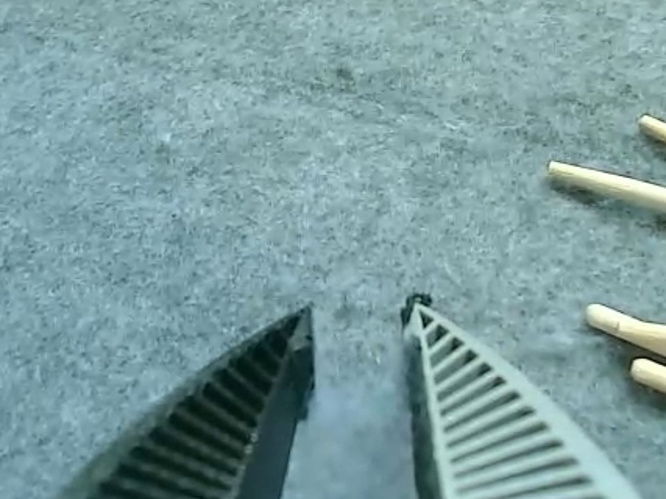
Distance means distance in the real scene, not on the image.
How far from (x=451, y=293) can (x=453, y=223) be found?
0.070 ft

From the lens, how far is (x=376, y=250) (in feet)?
0.647

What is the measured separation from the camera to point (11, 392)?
0.201 metres

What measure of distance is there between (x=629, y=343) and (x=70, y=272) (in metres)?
0.158

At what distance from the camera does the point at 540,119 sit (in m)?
0.205

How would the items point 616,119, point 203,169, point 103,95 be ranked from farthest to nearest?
point 103,95 > point 203,169 > point 616,119

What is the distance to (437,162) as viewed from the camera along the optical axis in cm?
20.6

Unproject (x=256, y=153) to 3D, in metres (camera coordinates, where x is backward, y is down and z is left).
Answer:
(-0.221, -0.030, 0.024)

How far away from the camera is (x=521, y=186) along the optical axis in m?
0.197

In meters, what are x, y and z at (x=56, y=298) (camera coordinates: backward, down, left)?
(-0.212, 0.014, 0.082)

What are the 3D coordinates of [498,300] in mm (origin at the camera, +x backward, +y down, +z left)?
(-183, 13, -43)

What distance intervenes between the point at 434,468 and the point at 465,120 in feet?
0.448

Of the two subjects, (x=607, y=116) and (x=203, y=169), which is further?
(x=203, y=169)

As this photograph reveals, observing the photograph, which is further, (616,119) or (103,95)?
(103,95)

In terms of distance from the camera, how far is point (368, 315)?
0.620 feet

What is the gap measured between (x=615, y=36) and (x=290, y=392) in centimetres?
15.8

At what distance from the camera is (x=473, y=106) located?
212 millimetres

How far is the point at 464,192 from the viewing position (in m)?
0.200

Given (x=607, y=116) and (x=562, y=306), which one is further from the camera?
(x=607, y=116)

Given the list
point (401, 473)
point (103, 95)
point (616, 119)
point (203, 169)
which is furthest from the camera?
point (103, 95)

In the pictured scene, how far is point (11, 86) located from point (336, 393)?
17.0cm

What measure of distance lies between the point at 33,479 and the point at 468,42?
0.587ft

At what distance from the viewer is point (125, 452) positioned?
0.097 metres
